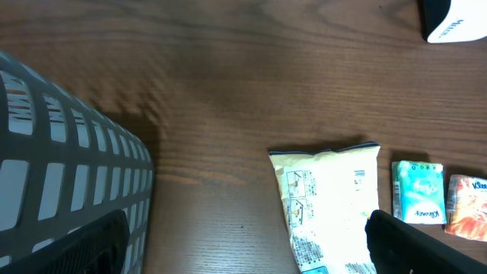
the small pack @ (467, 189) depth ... 29.4 centimeters.
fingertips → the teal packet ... 28.8 centimeters.
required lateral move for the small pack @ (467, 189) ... Right.
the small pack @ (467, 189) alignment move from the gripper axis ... 26.8 centimeters right / 11.3 centimeters down.
